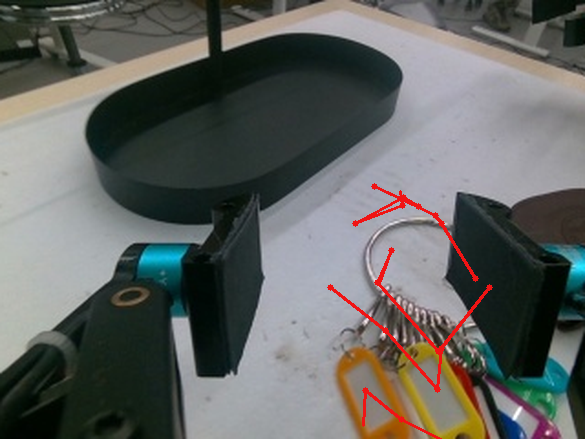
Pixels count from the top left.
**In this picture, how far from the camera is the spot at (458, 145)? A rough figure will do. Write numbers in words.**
Thirty-four centimetres.

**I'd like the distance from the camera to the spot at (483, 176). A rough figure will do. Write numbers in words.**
Thirty-one centimetres.

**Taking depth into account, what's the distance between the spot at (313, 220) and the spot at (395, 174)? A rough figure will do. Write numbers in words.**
Nine centimetres.

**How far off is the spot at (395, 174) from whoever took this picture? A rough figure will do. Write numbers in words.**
Thirty centimetres.

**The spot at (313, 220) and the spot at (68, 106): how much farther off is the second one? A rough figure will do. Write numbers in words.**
Eight centimetres.

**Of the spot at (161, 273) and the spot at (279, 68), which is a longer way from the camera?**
The spot at (279, 68).

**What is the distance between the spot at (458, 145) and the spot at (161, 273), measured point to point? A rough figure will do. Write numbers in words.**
Thirty-two centimetres.

